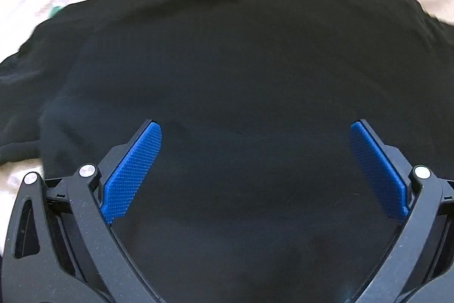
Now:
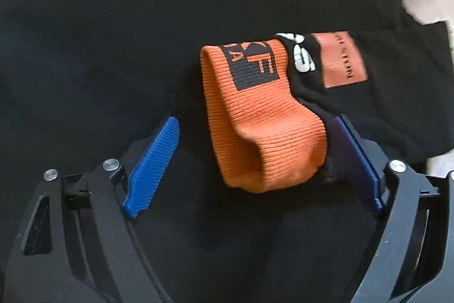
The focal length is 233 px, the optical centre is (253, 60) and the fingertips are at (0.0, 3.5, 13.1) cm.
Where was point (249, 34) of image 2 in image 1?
[284, 75]
